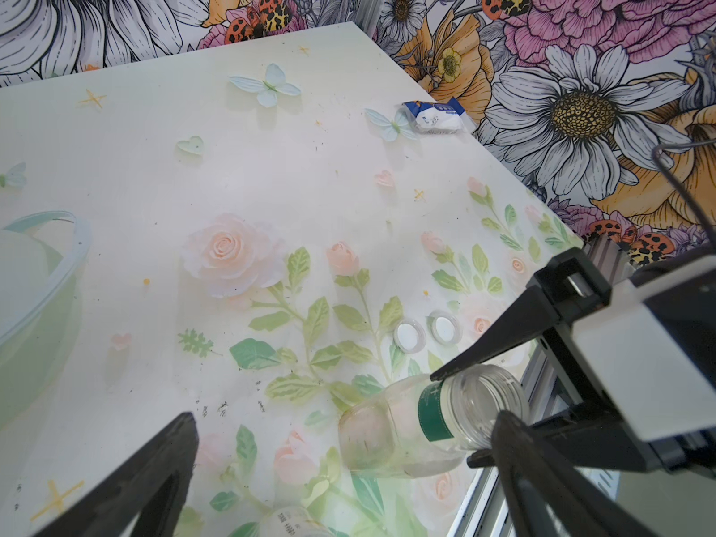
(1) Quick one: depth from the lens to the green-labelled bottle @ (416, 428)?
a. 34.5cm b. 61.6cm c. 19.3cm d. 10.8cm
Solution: c
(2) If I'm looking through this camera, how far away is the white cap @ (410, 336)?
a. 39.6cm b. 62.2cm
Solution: a
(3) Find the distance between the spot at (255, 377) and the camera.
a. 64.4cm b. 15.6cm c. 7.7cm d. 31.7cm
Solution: d
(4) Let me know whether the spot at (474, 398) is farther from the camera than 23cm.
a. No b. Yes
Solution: a
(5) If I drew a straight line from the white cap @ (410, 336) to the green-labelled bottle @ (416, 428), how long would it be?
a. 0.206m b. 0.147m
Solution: a
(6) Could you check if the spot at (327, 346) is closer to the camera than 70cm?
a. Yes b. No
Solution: a
